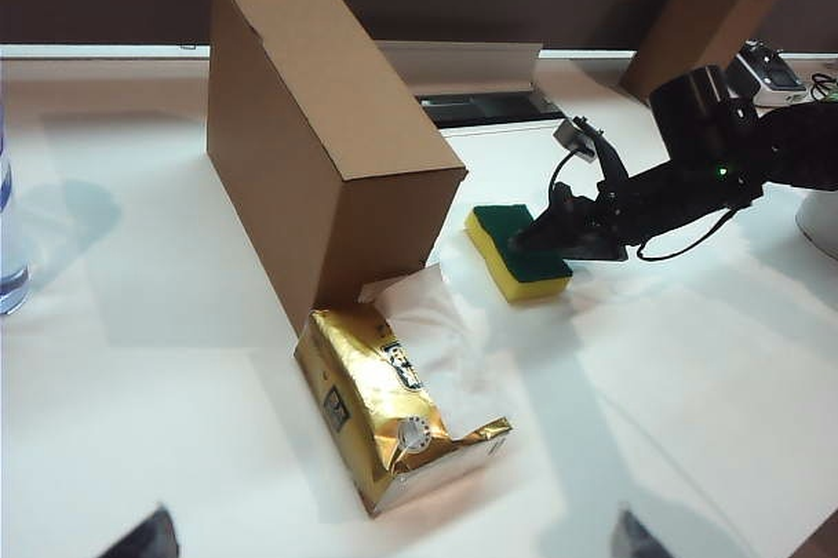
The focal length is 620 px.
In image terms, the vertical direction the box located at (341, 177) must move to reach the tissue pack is down.
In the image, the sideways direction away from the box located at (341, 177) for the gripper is right.
